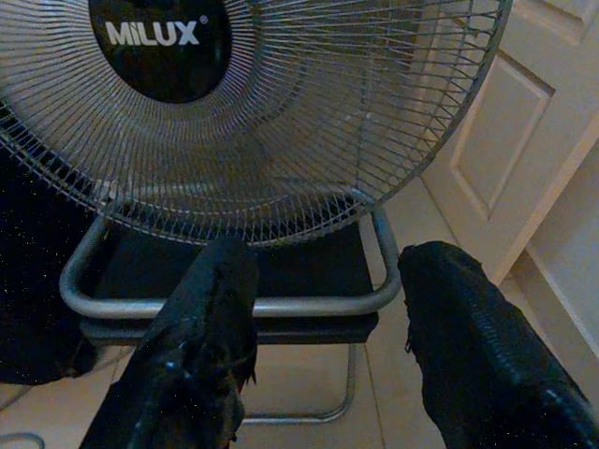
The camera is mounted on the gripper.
Input: How far away from the viewer does the point at [371, 164] sit?
Output: 32.6 centimetres
Input: What distance separates the point at [99, 338] from the camera?
Output: 40.9 centimetres
Input: Estimate how far from the lens the point at [372, 122] is.
Output: 30.0 centimetres
